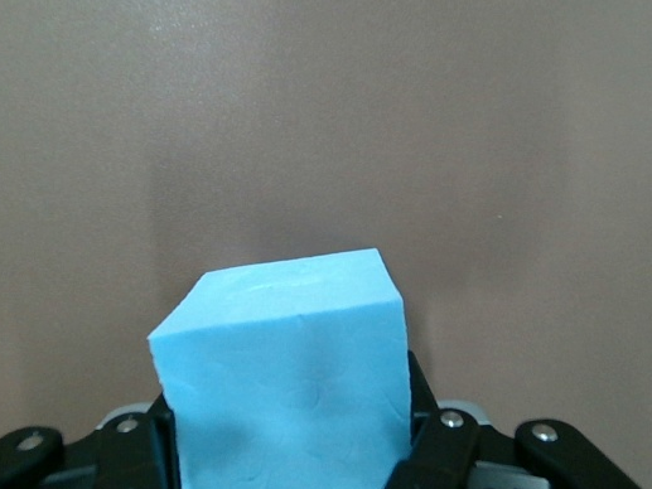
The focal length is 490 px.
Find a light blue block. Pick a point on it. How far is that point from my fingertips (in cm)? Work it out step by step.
Where the fingertips would meet: pixel (302, 371), depth ≈ 16.4 cm
Light blue block: pixel (279, 356), depth ≈ 11.2 cm
Ahead = object depth - fingertip depth = 11.2 - 16.4 = -5.2 cm
Right of the fingertips ≈ -0.2 cm
Down from the fingertips ≈ -2.3 cm
Distance = √(ahead² + right² + down²) = √((-5.2)² + (-0.2)² + (-2.3)²) = 5.7 cm
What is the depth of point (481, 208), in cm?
17.5
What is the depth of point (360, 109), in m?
0.170
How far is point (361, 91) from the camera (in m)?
0.169
